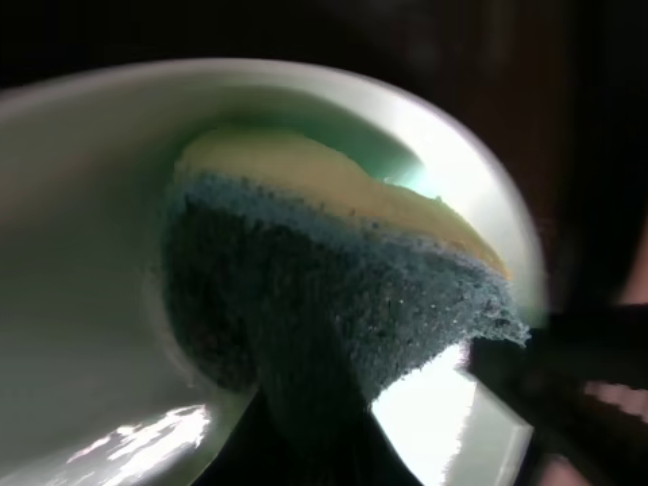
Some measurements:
[INFO] more remote of point x=304, y=327 and point x=141, y=439: Point x=141, y=439.
[INFO] point x=532, y=358 camera range: 0.138 m.
[INFO] viewer distance to the plate near x=7, y=270: 0.097 m.
